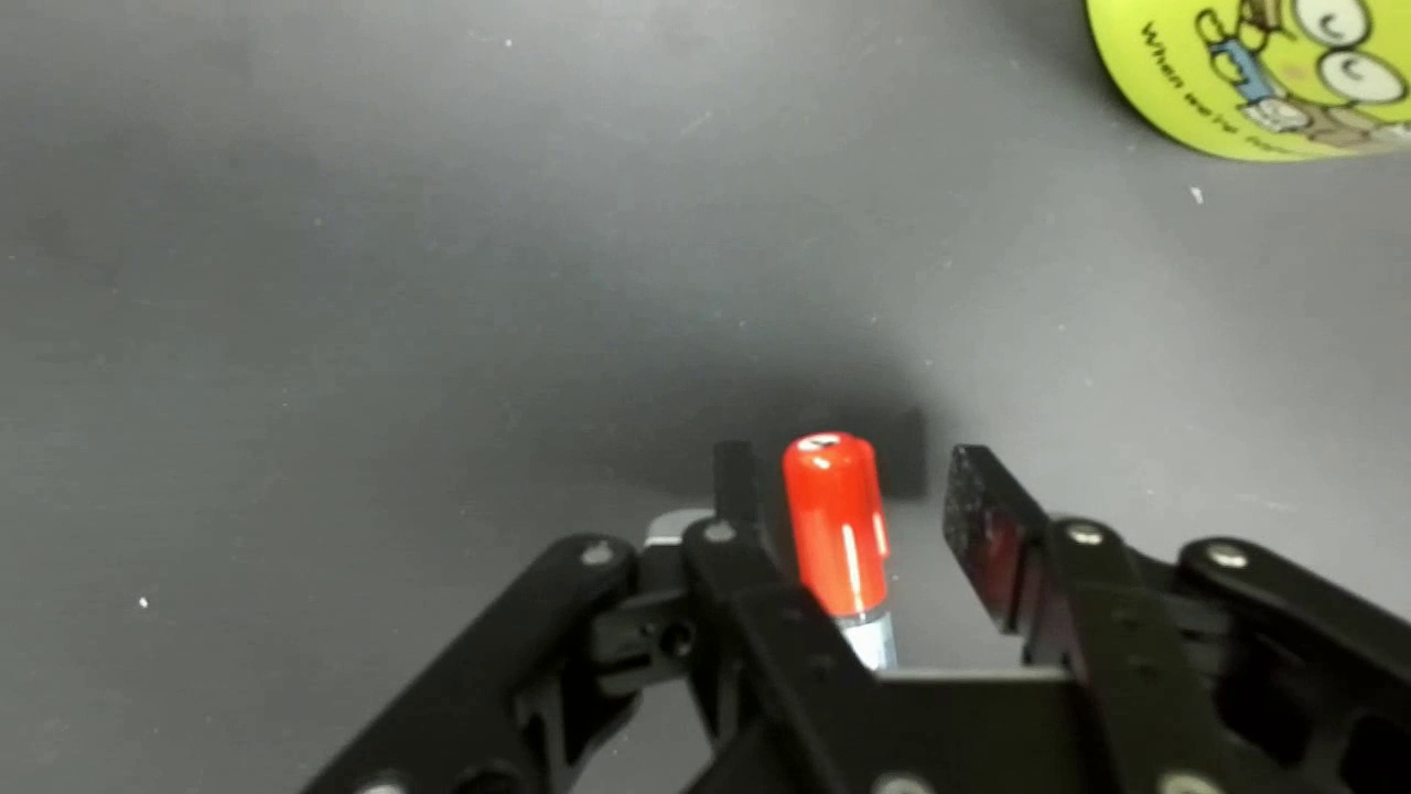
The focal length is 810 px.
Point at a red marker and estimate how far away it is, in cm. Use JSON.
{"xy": [830, 461], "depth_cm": 16.6}
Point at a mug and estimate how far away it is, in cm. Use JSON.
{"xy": [1266, 78], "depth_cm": 12.5}
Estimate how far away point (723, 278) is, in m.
0.169
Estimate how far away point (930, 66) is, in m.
0.160
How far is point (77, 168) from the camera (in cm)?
16.2
